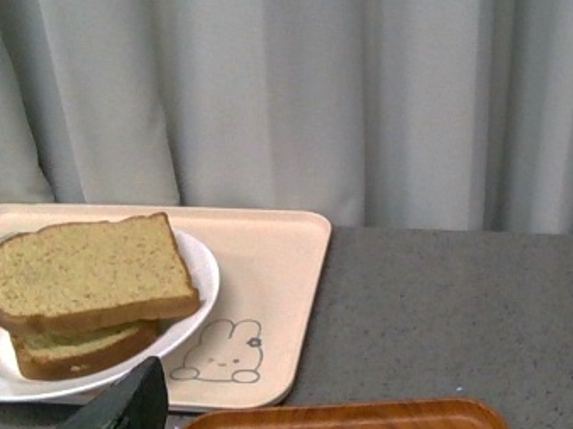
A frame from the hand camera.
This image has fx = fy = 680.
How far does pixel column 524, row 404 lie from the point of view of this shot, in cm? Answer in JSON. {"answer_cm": 45.5}
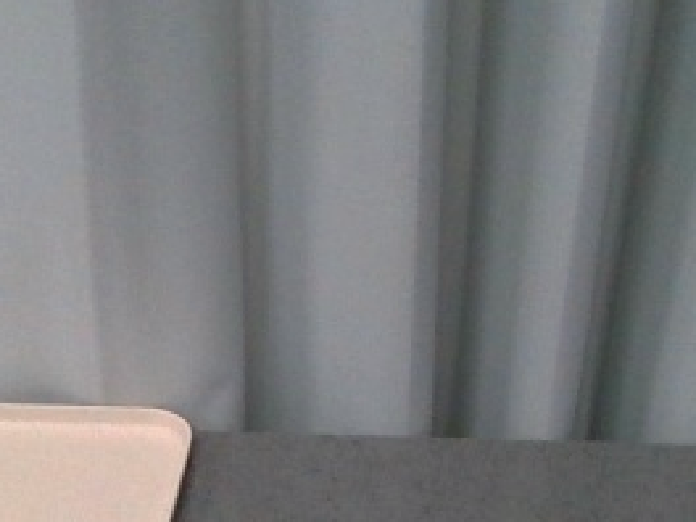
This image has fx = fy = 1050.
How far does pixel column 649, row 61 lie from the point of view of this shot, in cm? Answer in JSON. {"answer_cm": 62.6}
